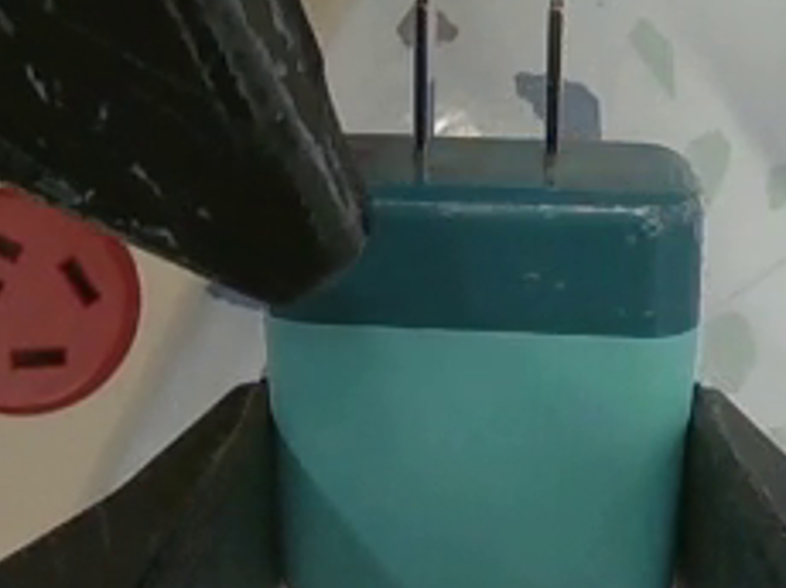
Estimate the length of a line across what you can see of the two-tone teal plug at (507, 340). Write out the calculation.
Physical size ≈ 3.9 cm
Opposite edges: (267, 327), (694, 351)
Size in pixels = √((694 − 267)² + (351 − 327)²) = 428 px
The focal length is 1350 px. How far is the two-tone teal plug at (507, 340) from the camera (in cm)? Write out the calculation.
Depth = focal length × physical size ÷ size in pixels = 1350 × 3.9 ÷ 428 = 12.3 cm
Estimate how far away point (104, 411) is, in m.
0.217
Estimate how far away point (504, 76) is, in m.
0.258
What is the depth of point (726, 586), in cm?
10.7
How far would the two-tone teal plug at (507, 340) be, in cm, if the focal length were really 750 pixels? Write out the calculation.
Depth = focal length × physical size ÷ size in pixels = 750 × 3.9 ÷ 428 = 6.8 cm
